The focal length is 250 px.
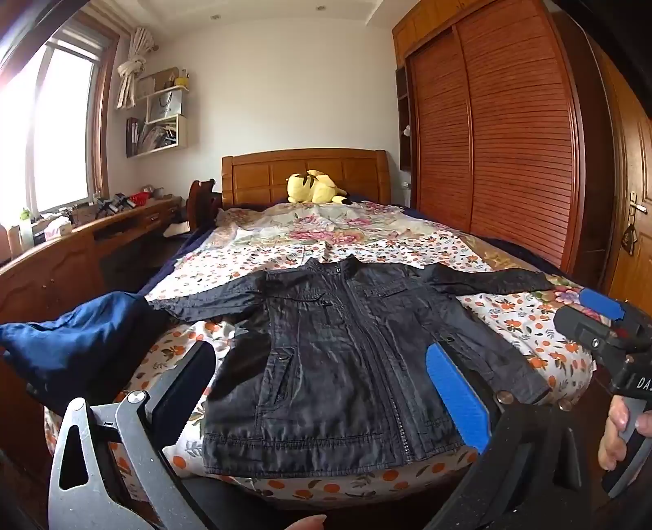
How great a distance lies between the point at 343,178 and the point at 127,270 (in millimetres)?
1712

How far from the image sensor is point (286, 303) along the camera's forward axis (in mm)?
576

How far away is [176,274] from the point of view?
779mm

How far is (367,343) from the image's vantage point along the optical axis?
40.9cm

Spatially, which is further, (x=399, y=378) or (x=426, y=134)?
(x=426, y=134)

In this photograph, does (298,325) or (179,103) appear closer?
(298,325)

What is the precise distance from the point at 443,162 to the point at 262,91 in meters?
1.541

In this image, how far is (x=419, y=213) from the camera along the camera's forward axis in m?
1.563

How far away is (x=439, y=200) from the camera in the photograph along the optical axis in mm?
1466

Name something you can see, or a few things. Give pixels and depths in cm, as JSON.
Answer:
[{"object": "dark zip-front jacket", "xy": [346, 367], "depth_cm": 33.8}, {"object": "floral-sheeted bed", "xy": [509, 321], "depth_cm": 43.8}]

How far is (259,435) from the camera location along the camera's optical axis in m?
0.235

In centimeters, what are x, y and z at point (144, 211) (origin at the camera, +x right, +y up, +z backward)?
(-114.9, 41.6, -131.8)

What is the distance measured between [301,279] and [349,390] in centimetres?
42.5

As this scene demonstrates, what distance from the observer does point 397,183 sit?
2.108 m

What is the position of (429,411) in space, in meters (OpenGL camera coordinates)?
(0.138, -0.170, -0.260)

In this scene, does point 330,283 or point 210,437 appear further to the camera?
point 330,283

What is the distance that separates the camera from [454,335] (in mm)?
409

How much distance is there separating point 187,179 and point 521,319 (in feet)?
7.610
